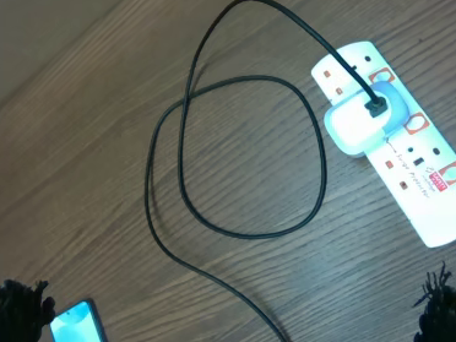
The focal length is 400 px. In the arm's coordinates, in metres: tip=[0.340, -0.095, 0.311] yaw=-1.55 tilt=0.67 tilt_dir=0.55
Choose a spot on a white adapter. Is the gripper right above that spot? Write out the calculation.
White adapter: at (352, 124)
Going straight down, the gripper lands at: (360, 237)
Offset right in the image ≈ 0.002 m
Offset up in the image ≈ 0.102 m
Image right, in the arm's axes = (cos(yaw), sin(yaw)) = (cos(-1.55), sin(-1.55)) = (0.021, -1.000)
Image up, in the arm's axes = (-sin(yaw), cos(yaw)) = (1.000, 0.021)
Move = offset right × image right + offset up × image up = 0.002 × (0.021, -1.000) + 0.102 × (1.000, 0.021) = (0.102, 0.000) m
New position = tip + move = (0.340, -0.095) + (0.102, 0.000) = (0.442, -0.095) m
Distance to move = √(0.102² + 0.000²) = 0.102 m
Lined up (within 0.02 m)? 0.102 ≥ 0.02, so no
